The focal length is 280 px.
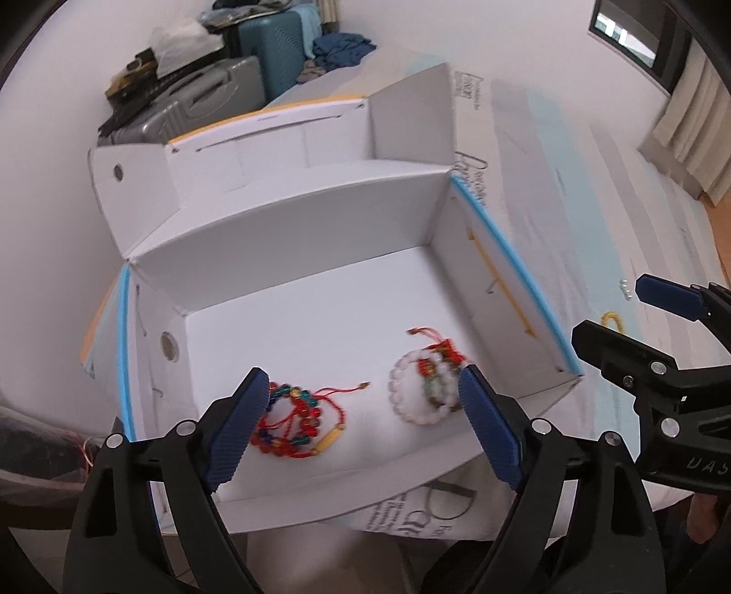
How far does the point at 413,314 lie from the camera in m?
0.309

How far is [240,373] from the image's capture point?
0.885 feet

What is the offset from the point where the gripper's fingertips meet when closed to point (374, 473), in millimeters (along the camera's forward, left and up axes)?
(75, -11, -110)

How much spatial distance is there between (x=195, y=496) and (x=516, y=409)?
0.095 meters

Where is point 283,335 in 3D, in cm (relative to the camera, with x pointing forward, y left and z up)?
(29.2, 8.5, -3.7)

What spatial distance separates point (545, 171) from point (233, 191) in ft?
2.152

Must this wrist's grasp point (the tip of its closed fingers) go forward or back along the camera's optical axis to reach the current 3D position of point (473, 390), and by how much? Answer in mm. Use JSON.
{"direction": "back", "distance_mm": 36}

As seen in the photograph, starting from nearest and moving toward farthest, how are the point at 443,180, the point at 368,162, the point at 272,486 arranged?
the point at 272,486
the point at 443,180
the point at 368,162

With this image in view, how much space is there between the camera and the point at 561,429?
249 mm

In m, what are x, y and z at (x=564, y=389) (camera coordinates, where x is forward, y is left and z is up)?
(0.167, -0.155, -0.068)

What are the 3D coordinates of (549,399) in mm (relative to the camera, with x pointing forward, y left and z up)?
(171, -143, -75)

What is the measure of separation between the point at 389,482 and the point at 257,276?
0.782 ft

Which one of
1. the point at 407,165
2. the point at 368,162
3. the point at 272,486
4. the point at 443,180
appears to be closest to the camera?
the point at 272,486

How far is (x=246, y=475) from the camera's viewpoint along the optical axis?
222mm

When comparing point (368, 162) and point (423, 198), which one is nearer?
point (423, 198)

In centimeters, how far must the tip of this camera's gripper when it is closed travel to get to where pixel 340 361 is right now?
15.5

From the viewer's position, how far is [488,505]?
21.7 cm

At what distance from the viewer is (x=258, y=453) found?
23.4cm

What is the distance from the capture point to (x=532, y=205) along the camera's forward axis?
16.99 inches

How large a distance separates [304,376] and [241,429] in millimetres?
195

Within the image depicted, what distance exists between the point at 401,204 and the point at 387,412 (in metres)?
0.210

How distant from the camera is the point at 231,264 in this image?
0.855ft

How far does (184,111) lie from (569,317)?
0.803 meters

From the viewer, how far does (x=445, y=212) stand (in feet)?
0.960

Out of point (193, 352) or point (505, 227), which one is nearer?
point (193, 352)

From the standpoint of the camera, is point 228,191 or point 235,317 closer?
point 235,317

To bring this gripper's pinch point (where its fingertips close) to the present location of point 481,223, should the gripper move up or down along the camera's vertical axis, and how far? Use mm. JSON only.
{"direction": "up", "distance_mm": 106}
